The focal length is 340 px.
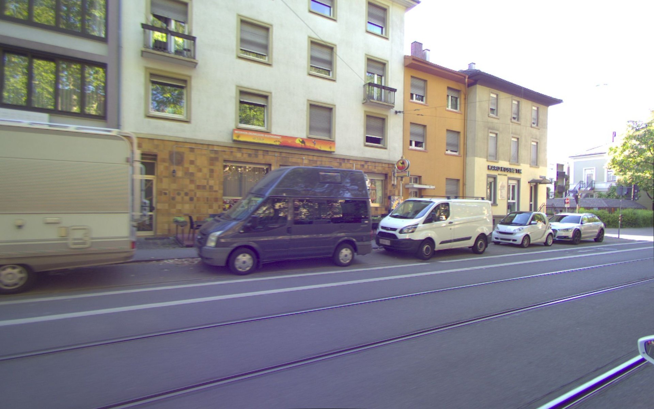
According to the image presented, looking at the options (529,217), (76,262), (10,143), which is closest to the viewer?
(10,143)

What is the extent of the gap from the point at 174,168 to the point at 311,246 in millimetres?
8032

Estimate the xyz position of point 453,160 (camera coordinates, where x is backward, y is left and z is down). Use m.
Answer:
(-22.69, -8.37, -3.01)

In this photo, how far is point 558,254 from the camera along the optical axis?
11.7m

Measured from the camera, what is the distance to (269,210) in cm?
992

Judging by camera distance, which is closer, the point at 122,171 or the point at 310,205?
the point at 122,171

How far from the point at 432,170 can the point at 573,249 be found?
9.58 meters

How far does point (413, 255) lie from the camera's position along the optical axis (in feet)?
37.2

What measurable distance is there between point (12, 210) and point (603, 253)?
16.4 metres

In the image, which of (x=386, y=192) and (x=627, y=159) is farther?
(x=627, y=159)

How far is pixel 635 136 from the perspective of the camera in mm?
40323

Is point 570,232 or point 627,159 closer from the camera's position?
point 570,232

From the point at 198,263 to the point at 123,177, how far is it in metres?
3.08

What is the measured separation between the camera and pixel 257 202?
8.27 metres

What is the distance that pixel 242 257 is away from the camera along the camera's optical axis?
801cm

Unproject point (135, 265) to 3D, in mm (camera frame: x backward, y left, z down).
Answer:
(-8405, 4869, 1417)

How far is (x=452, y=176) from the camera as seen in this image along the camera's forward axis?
22743 mm

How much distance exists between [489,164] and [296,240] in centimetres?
1931

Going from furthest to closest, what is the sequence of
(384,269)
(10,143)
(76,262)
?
(384,269)
(76,262)
(10,143)

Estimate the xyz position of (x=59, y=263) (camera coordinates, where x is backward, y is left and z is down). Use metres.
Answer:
(-6.18, 4.98, 1.00)

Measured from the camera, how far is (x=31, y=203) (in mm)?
5910

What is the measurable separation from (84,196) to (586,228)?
21.1 metres

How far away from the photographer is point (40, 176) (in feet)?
19.5
